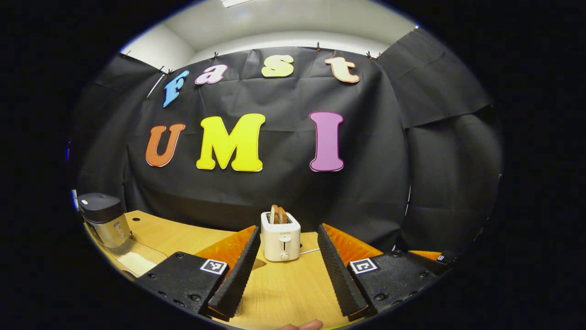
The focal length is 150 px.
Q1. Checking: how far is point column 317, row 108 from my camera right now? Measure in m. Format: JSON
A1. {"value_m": 0.608}

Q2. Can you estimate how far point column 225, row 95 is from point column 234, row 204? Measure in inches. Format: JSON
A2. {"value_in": 24.3}

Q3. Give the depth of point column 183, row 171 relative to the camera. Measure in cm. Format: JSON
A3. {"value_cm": 56.9}

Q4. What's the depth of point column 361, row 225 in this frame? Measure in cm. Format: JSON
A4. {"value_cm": 48.4}

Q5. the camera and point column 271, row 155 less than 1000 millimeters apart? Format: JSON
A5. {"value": true}

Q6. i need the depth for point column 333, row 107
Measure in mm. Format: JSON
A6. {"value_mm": 602}

